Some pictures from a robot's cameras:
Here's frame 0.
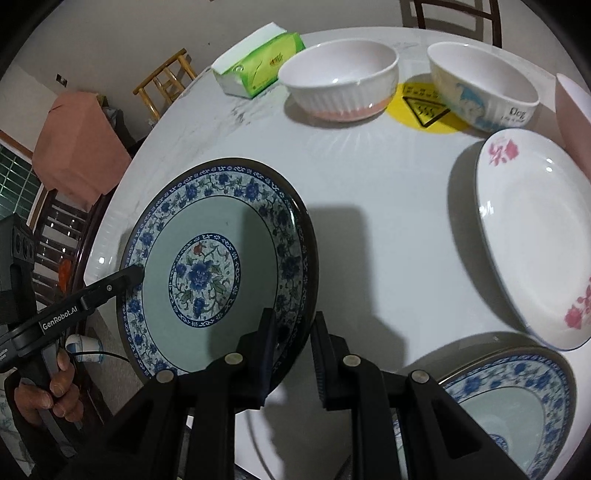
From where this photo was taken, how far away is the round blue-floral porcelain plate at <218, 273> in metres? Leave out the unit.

0.160

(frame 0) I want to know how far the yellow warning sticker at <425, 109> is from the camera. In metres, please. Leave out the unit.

0.162

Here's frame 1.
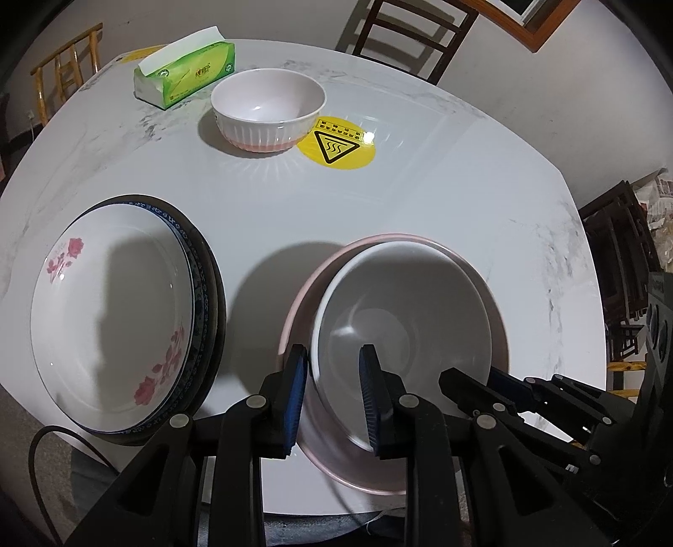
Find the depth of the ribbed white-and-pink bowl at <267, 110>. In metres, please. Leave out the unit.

0.247

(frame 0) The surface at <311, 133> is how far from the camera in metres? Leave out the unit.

0.203

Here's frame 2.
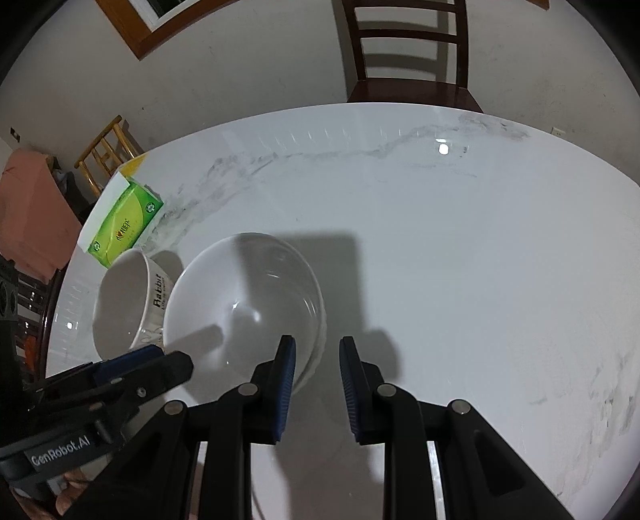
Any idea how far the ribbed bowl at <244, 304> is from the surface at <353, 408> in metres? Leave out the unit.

0.134

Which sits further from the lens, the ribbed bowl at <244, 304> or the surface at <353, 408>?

ribbed bowl at <244, 304>

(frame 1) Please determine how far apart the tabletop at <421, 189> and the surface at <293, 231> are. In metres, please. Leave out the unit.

0.164

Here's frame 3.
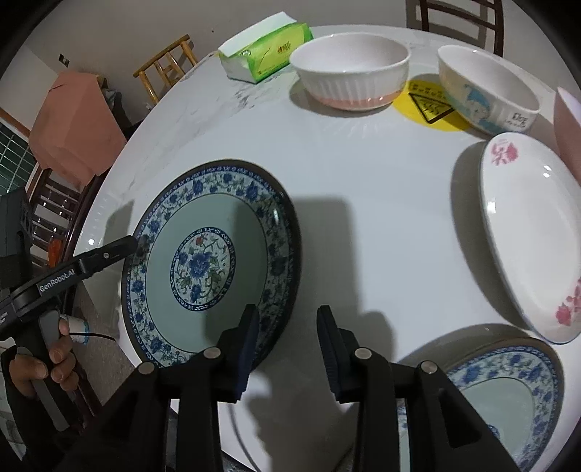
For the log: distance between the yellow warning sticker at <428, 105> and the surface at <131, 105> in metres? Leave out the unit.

2.486

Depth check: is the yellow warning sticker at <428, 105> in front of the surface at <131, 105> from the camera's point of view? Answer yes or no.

yes

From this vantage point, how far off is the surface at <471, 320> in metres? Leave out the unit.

0.101

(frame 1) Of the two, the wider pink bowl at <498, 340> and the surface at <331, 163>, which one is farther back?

surface at <331, 163>

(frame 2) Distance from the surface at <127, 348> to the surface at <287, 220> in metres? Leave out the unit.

0.221

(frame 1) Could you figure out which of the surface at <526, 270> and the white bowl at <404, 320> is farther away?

surface at <526, 270>

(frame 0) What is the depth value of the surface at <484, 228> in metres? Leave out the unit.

0.092

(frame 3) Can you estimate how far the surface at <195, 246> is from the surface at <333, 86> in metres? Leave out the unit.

0.179

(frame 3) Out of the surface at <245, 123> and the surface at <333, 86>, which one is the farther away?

surface at <245, 123>

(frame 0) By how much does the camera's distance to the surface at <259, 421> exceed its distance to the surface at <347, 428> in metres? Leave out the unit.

0.022

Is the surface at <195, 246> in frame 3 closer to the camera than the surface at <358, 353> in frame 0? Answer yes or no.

no

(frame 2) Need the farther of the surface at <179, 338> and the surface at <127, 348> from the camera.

surface at <127, 348>

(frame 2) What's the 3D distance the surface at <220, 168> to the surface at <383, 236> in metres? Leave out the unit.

0.243

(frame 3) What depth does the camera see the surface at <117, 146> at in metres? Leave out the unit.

1.417

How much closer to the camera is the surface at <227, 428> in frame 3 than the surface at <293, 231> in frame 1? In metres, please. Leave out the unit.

0.091

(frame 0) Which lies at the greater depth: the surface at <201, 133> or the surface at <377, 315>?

surface at <201, 133>

